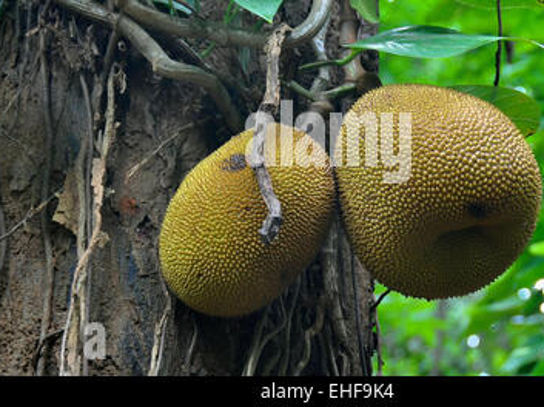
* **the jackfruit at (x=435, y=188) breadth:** 0.25 metres
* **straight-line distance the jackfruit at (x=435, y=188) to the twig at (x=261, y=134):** 0.23 metres
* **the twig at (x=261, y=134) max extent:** 0.25 metres
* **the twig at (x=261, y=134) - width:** 0.02 metres
